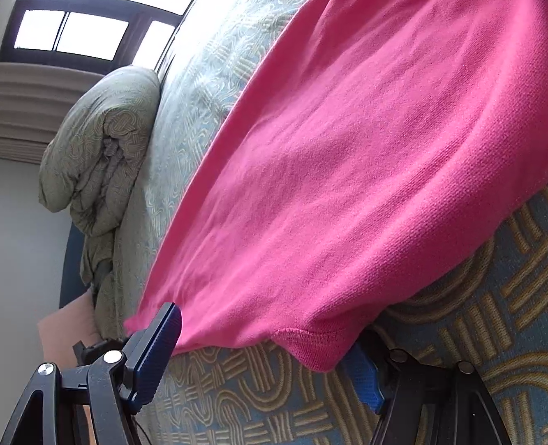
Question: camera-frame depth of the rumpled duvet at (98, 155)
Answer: around 68 centimeters

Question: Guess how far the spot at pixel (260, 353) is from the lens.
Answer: around 14 centimeters

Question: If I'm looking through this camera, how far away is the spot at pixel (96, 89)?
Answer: around 68 centimeters

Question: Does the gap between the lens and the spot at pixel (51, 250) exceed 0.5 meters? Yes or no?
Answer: yes

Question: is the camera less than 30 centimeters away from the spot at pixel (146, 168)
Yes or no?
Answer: no

